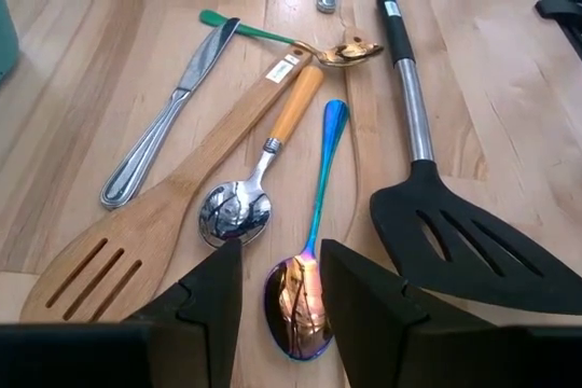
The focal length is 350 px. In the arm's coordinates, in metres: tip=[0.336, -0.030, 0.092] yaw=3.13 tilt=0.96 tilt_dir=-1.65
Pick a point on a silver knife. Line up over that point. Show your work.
Silver knife: pixel (123, 184)
Going straight down, the gripper lands at: (252, 333)
Gap right in the picture ~ -0.084 m
Gap up in the picture ~ 0.086 m
Picture right, in the arm's axes = (cos(yaw), sin(yaw)) = (cos(3.13), sin(3.13)) = (-1.000, 0.012)
Picture up, in the arm's axes = (-sin(yaw), cos(yaw)) = (-0.012, -1.000)
Move = gap right * picture right + gap up * picture up = -0.084 * (-1.000, 0.012) + 0.086 * (-0.012, -1.000) = (0.083, -0.087) m
Target = tip + move = (0.336, -0.030) + (0.083, -0.087) = (0.419, -0.117) m
Distance to move = sqrt(0.083**2 + (-0.087)**2) = 0.120 m
Lined up before the move (within 0.02 m)? 0.120 >= 0.02, so no
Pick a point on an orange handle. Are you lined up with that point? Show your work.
Orange handle: pixel (309, 80)
Going straight down, the gripper lands at: (252, 333)
Gap right in the picture ~ 0.045 m
Gap up in the picture ~ 0.196 m
Picture right, in the arm's axes = (cos(yaw), sin(yaw)) = (cos(3.13), sin(3.13)) = (-1.000, 0.012)
Picture up, in the arm's axes = (-sin(yaw), cos(yaw)) = (-0.012, -1.000)
Move = gap right * picture right + gap up * picture up = 0.045 * (-1.000, 0.012) + 0.196 * (-0.012, -1.000) = (-0.047, -0.195) m
Target = tip + move = (0.336, -0.030) + (-0.047, -0.195) = (0.289, -0.225) m
Distance to move = sqrt((-0.047)**2 + (-0.195)**2) = 0.201 m
Lined up (within 0.02 m)? 0.201 >= 0.02, so no
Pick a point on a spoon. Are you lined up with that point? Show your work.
Spoon: pixel (293, 303)
Going straight down, the gripper lands at: (252, 333)
Gap right in the picture ~ 0.019 m
Gap up in the picture ~ 0.010 m
Picture right, in the arm's axes = (cos(yaw), sin(yaw)) = (cos(3.13), sin(3.13)) = (-1.000, 0.012)
Picture up, in the arm's axes = (-sin(yaw), cos(yaw)) = (-0.012, -1.000)
Move = gap right * picture right + gap up * picture up = 0.019 * (-1.000, 0.012) + 0.010 * (-0.012, -1.000) = (-0.019, -0.010) m
Target = tip + move = (0.336, -0.030) + (-0.019, -0.010) = (0.317, -0.040) m
Distance to move = sqrt((-0.019)**2 + (-0.010)**2) = 0.021 m
Lined up (within 0.02 m)? 0.021 >= 0.02, so no
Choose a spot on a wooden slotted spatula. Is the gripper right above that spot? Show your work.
Wooden slotted spatula: pixel (101, 278)
Going straight down, the gripper lands at: (252, 333)
Gap right in the picture ~ -0.082 m
Gap up in the picture ~ 0.024 m
Picture right, in the arm's axes = (cos(yaw), sin(yaw)) = (cos(3.13), sin(3.13)) = (-1.000, 0.012)
Picture up, in the arm's axes = (-sin(yaw), cos(yaw)) = (-0.012, -1.000)
Move = gap right * picture right + gap up * picture up = -0.082 * (-1.000, 0.012) + 0.024 * (-0.012, -1.000) = (0.082, -0.025) m
Target = tip + move = (0.336, -0.030) + (0.082, -0.025) = (0.418, -0.055) m
Distance to move = sqrt(0.082**2 + (-0.025)**2) = 0.086 m
Lined up (within 0.02 m)? 0.086 >= 0.02, so no
